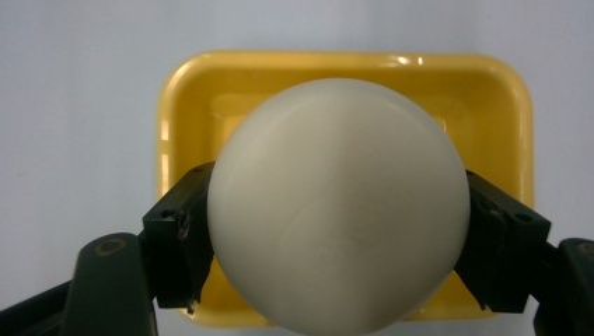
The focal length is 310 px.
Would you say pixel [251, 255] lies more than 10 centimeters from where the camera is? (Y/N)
N.
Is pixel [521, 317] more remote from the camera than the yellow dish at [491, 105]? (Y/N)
Y.
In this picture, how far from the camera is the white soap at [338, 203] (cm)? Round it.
The depth is 6 centimeters.
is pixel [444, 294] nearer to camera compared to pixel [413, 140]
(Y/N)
N.
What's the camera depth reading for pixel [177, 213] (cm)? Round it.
Approximately 6 centimeters.
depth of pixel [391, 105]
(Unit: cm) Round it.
That's 6 centimeters.
